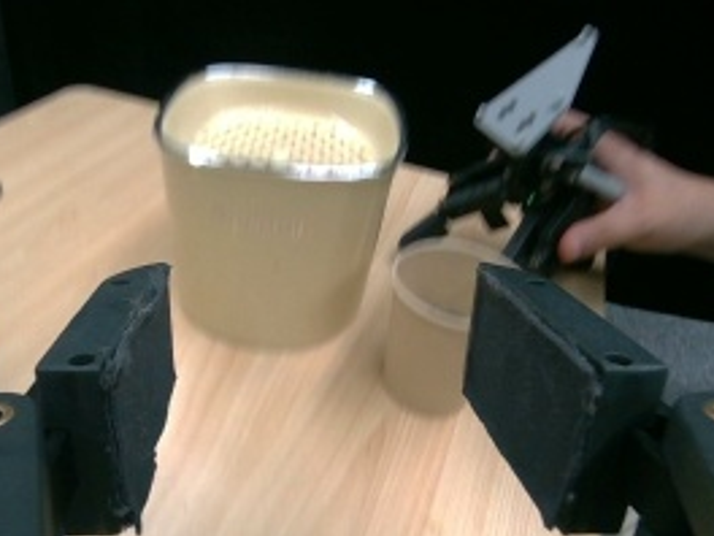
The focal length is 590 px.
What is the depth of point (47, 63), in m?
1.497
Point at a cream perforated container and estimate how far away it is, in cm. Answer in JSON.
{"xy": [279, 136], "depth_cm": 38.3}
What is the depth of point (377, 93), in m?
0.382
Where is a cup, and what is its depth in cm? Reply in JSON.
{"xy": [434, 263], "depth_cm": 34.1}
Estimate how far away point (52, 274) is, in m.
0.427
